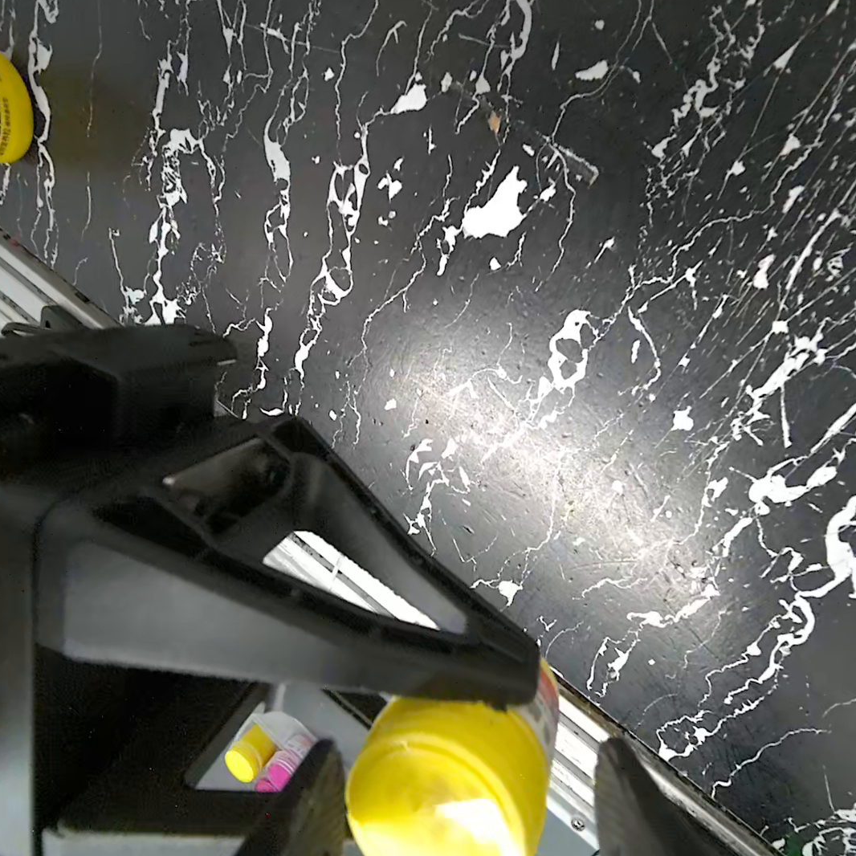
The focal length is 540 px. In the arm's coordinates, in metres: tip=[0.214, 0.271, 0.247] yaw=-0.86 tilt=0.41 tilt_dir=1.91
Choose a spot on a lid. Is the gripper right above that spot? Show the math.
Lid: pixel (442, 807)
Going straight down, the gripper lands at: (477, 768)
Gap right in the image ≈ -0.003 m
Gap up in the image ≈ 0.001 m
Image right, in the arm's axes = (cos(yaw), sin(yaw)) = (cos(-0.86), sin(-0.86)) = (0.652, -0.758)
Image up, in the arm's axes = (-sin(yaw), cos(yaw)) = (0.758, 0.652)
Move = gap right × image right + gap up × image up = -0.003 × (0.652, -0.758) + 0.001 × (0.758, 0.652) = (-0.001, 0.003) m
Goal = tip + move = (0.214, 0.271) + (-0.001, 0.003) = (0.213, 0.274) m
Distance to move = √((-0.001)² + 0.003²) = 0.003 m
Lined up (within 0.02 m)? 0.003 < 0.02, so yes
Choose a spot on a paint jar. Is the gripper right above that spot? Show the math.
Paint jar: pixel (546, 703)
Going straight down, the gripper lands at: (477, 768)
Gap right in the image ≈ 0.008 m
Gap up in the image ≈ 0.003 m
Image right, in the arm's axes = (cos(yaw), sin(yaw)) = (cos(-0.86), sin(-0.86)) = (0.652, -0.758)
Image up, in the arm's axes = (-sin(yaw), cos(yaw)) = (0.758, 0.652)
Move = gap right × image right + gap up × image up = 0.008 × (0.652, -0.758) + 0.003 × (0.758, 0.652) = (0.007, -0.004) m
Goal = tip + move = (0.214, 0.271) + (0.007, -0.004) = (0.221, 0.267) m
Distance to move = √(0.007² + (-0.004)²) = 0.008 m
Lined up (within 0.02 m)? 0.008 < 0.02, so yes
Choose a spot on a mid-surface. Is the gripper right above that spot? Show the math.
Mid-surface: pixel (727, 389)
Going straight down, the gripper lands at: (477, 768)
Gap right in the image ≈ 0.042 m
Gap up in the image ≈ 0.024 m
Image right, in the arm's axes = (cos(yaw), sin(yaw)) = (cos(-0.86), sin(-0.86)) = (0.652, -0.758)
Image up, in the arm's axes = (-sin(yaw), cos(yaw)) = (0.758, 0.652)
Move = gap right × image right + gap up × image up = 0.042 × (0.652, -0.758) + 0.024 × (0.758, 0.652) = (0.046, -0.016) m
Goal = tip + move = (0.214, 0.271) + (0.046, -0.016) = (0.260, 0.255) m
Distance to move = √(0.046² + (-0.016)²) = 0.049 m
Lined up (within 0.02 m)? 0.049 ≥ 0.02, so no
